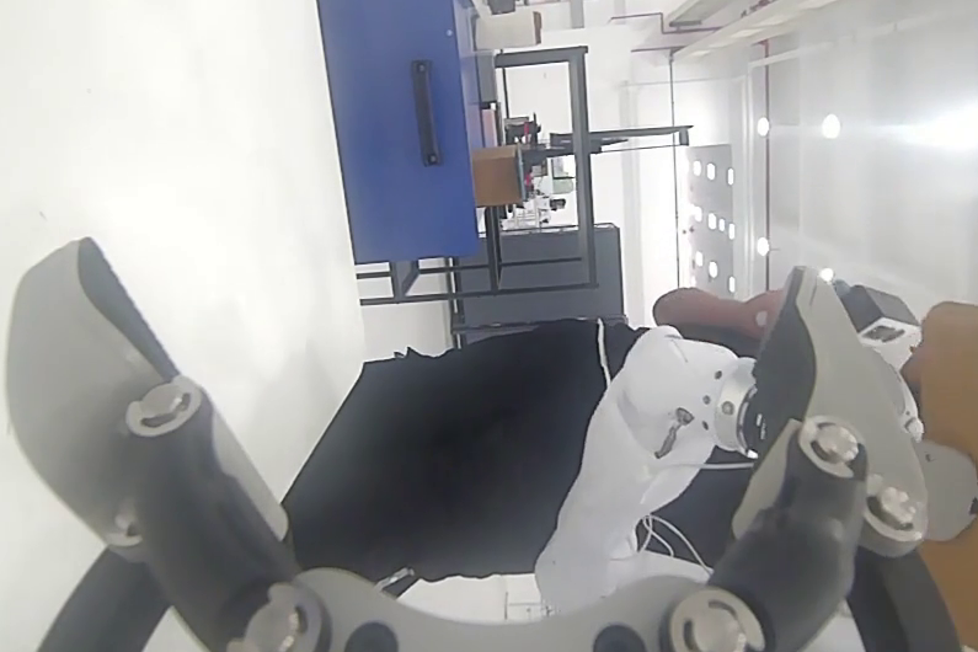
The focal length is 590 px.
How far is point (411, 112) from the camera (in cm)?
78.9
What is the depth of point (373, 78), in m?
0.773
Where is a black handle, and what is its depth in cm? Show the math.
Location: (420, 68)
Endpoints: (420, 59), (431, 165)
Span in pixels = sqrt((431 - 420)^2 + (165 - 59)^2) = 107 px
True span ≈ 13.8 cm
Depth = focal length * true span / span in pixels = 590 * 13.8 / 107 = 76.1 cm
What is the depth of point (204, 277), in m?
0.409
